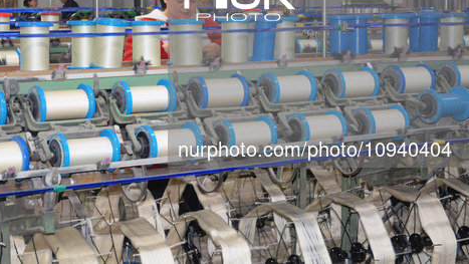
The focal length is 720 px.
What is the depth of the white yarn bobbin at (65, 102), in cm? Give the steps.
Opposite edges: (29, 104), (95, 101)
Physical size ≈ 29.7 cm
Apparent size = √((95 − 29)² + (104 − 101)²) = 66 px
Distance = focal length × physical size / apparent size = 720 × 29.7 / 66 = 324.0 cm
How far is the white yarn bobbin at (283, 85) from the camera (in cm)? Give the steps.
Opposite edges: (256, 85), (316, 81)
Physical size ≈ 29.1 cm
Apparent size = √((316 − 256)² + (85 − 81)²) = 60 px
Distance = focal length × physical size / apparent size = 720 × 29.1 / 60 = 349.2 cm
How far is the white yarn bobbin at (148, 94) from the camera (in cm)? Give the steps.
Opposite edges: (112, 98), (176, 94)
Physical size ≈ 29.8 cm
Apparent size = √((176 − 112)² + (98 − 94)²) = 64 px
Distance = focal length × physical size / apparent size = 720 × 29.8 / 64 = 335.2 cm
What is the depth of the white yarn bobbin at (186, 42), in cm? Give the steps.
Opposite edges: (186, 18), (186, 66)
Physical size ≈ 22.5 cm
Apparent size = 66 − 18 = 48 px
Distance = focal length × physical size / apparent size = 720 × 22.5 / 48 = 337.5 cm
